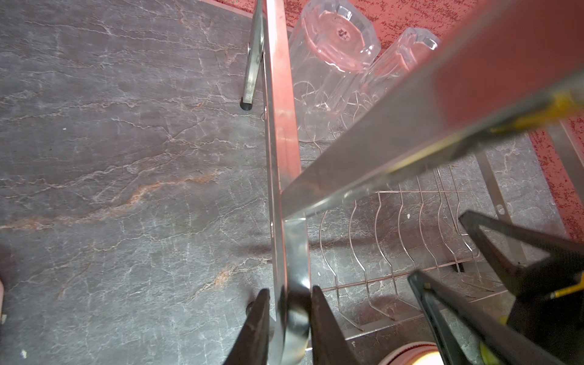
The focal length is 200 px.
What distance separates the point at (463, 271) from the camera? In mm, please. -> 318 mm
Camera distance of the point at (196, 266)? In mm, please. -> 204 mm
What's the z-distance of the point at (153, 63) from the camera? In mm, please. -> 248 mm
what is distance of the point at (344, 47) to the camera
In mm, please. -> 157 mm
Are the camera and the point at (220, 216) separated by more than 110 mm? -> yes
Taking depth into account, what's the distance between the point at (153, 63) and the point at (55, 186)? In mm, please. -> 159 mm
